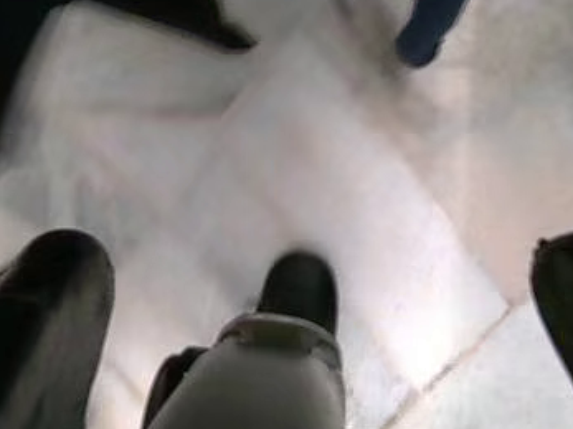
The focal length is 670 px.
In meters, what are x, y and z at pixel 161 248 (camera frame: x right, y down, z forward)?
(-0.121, 0.033, 0.630)

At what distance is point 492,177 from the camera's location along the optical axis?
601 millimetres

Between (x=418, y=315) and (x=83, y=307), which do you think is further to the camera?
(x=418, y=315)

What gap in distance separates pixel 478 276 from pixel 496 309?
33 mm

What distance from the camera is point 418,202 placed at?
1.992ft

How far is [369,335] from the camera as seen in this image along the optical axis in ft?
2.027

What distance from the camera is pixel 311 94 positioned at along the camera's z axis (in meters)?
0.608

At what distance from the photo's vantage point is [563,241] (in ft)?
0.325

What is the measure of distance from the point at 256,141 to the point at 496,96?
21.4cm

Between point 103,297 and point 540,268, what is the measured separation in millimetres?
68

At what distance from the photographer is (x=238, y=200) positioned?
0.620 meters

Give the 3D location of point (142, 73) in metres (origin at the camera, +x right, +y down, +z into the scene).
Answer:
(-0.136, -0.134, 0.616)

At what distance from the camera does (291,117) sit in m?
0.611

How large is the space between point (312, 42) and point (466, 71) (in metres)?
0.138

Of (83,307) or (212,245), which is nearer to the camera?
(83,307)

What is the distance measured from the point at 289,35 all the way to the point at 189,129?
0.417ft

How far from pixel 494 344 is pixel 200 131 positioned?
0.329m

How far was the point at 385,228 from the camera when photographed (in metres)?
0.611

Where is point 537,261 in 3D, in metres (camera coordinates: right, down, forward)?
(0.038, 0.007, 0.106)

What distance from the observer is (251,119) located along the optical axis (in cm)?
61.3

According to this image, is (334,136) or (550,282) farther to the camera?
(334,136)
